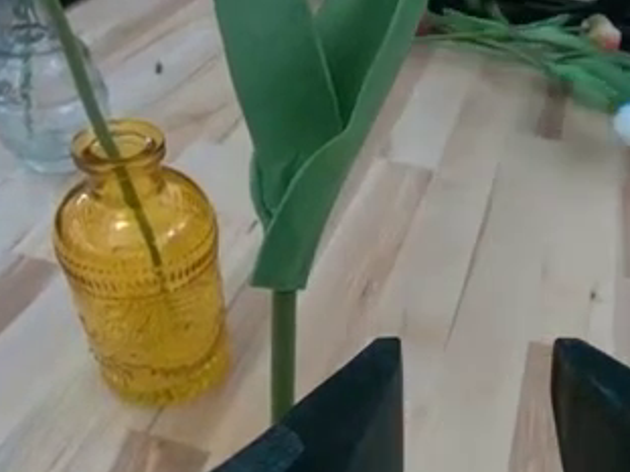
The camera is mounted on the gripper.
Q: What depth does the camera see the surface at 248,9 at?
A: 9.6 cm
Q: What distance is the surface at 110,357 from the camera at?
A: 30.5 cm
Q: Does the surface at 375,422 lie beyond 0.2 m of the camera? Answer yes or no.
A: no
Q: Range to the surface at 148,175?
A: 27.1 cm
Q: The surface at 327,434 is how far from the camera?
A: 7.1 cm
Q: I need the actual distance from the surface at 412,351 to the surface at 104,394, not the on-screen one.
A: 15.2 cm
